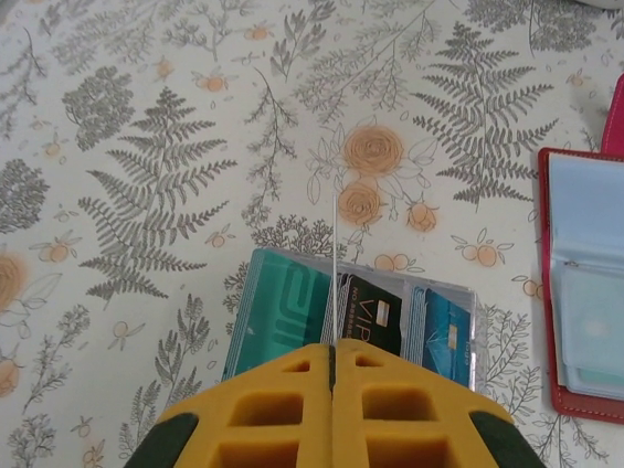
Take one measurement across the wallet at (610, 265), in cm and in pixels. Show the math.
Physical size: about 18.8 cm
Opposite edges: (610, 109), (610, 421)
Size in the image = 421 - 109 = 312 px
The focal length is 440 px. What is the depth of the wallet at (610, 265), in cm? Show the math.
Distance = focal length * physical size / size in the image = 440 * 18.8 / 312 = 26.5 cm
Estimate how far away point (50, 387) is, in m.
0.235
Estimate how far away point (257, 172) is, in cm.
28.9
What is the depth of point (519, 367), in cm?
23.1
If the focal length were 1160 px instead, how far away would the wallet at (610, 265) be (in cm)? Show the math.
Distance = focal length * physical size / size in the image = 1160 * 18.8 / 312 = 69.9 cm
